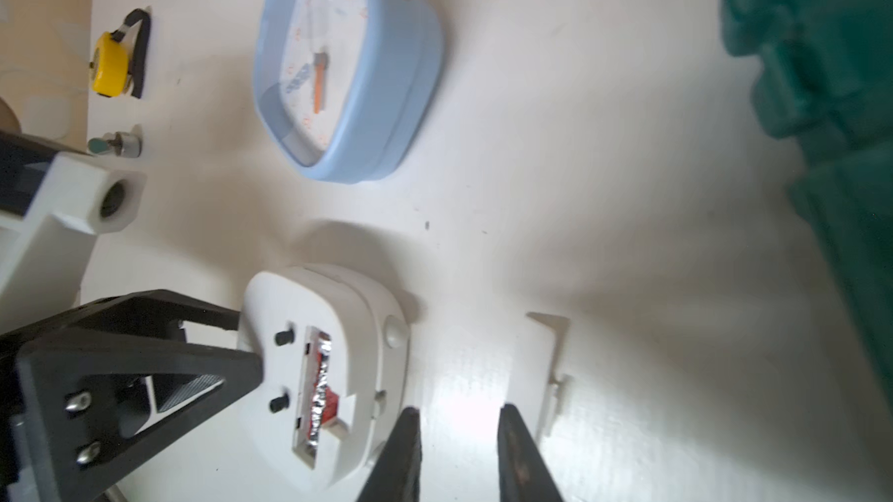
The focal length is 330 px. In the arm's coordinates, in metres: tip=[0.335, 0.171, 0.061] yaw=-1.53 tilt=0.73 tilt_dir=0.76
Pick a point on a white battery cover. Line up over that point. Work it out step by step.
White battery cover: pixel (532, 371)
Spot straight below the gripper: (514, 375)
Gap right in the picture ≈ 0.007 m
Gap up in the picture ≈ 0.003 m
Picture right, in the arm's axes = (cos(yaw), sin(yaw)) = (cos(-1.53), sin(-1.53)) = (0.041, -0.999)
Picture up, in the arm's axes = (-sin(yaw), cos(yaw)) = (0.999, 0.041)
Move = gap right * picture right + gap up * picture up = 0.007 * (0.041, -0.999) + 0.003 * (0.999, 0.041) = (0.003, -0.007) m
Goal = tip + move = (0.335, 0.171) + (0.003, -0.007) = (0.338, 0.164) m
Length of the move = sqrt(0.003^2 + (-0.007)^2) = 0.008 m
Lined up already (within 0.02 m)? 0.008 < 0.02, so yes
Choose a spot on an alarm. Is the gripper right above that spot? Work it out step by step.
Alarm: pixel (359, 316)
Spot straight below the gripper: (514, 375)
Gap right in the picture ≈ -0.063 m
Gap up in the picture ≈ 0.021 m
Picture right, in the arm's axes = (cos(yaw), sin(yaw)) = (cos(-1.53), sin(-1.53)) = (0.041, -0.999)
Picture up, in the arm's axes = (-sin(yaw), cos(yaw)) = (0.999, 0.041)
Move = gap right * picture right + gap up * picture up = -0.063 * (0.041, -0.999) + 0.021 * (0.999, 0.041) = (0.018, 0.064) m
Goal = tip + move = (0.335, 0.171) + (0.018, 0.064) = (0.353, 0.235) m
Length of the move = sqrt(0.018^2 + 0.064^2) = 0.066 m
Lined up (within 0.02 m)? 0.066 >= 0.02, so no
